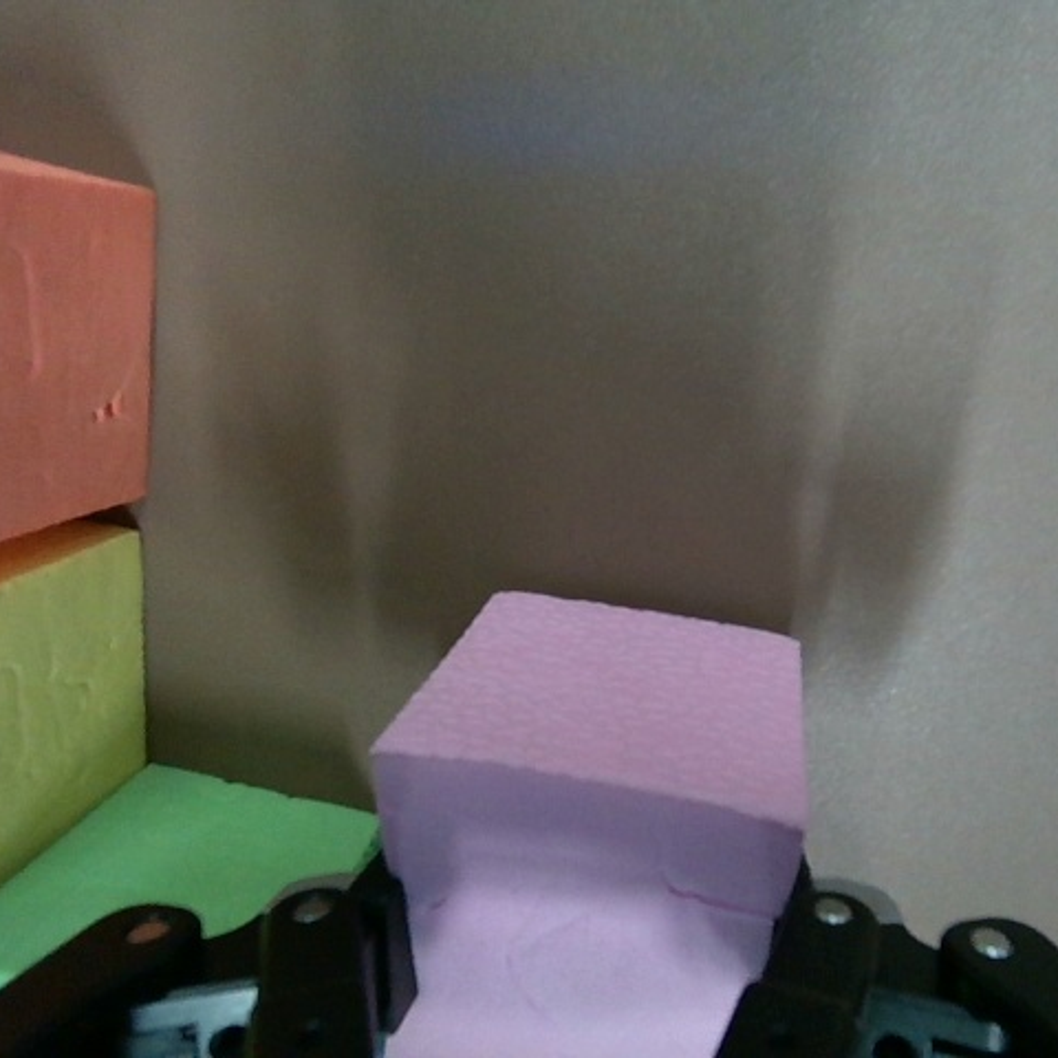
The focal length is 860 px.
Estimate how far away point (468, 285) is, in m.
0.159
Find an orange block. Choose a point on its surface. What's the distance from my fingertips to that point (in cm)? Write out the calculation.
Where the fingertips would meet: pixel (603, 861), depth ≈ 16.4 cm
Orange block: pixel (49, 247), depth ≈ 14.1 cm
Ahead = object depth - fingertip depth = 14.1 - 16.4 = -2.3 cm
Right of the fingertips ≈ -9.1 cm
Down from the fingertips ≈ -11.1 cm
Total distance = √(ahead² + right² + down²) = √((-2.3)² + (-9.1)² + (-11.1)²) = 14.5 cm
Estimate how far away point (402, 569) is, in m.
0.177
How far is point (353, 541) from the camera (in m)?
0.176
